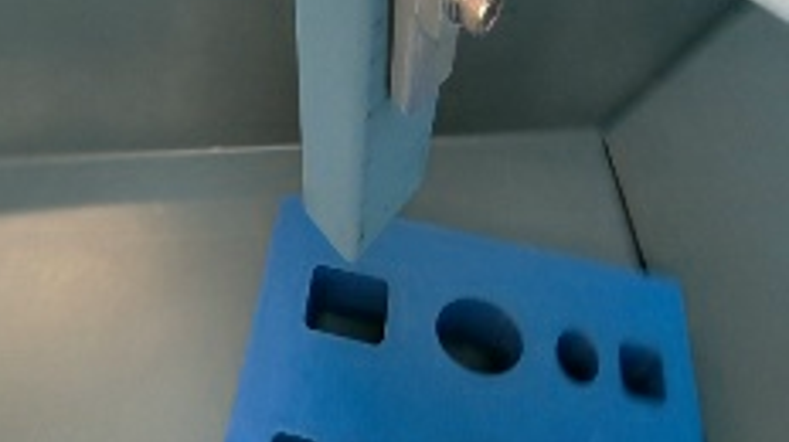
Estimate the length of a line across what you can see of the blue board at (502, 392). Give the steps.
Real span ~ 23.0 cm
Edge pixels: (239, 392), (695, 392)
Span in the image = 695 - 239 = 456 px
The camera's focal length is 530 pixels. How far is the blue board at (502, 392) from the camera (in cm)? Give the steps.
Depth = focal length * real span / span in the image = 530 * 23.0 / 456 = 26.7 cm
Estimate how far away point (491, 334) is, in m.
0.305
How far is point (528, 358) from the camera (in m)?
0.274
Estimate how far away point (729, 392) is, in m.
0.295
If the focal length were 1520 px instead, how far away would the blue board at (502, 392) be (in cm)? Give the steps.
Depth = focal length * real span / span in the image = 1520 * 23.0 / 456 = 76.7 cm
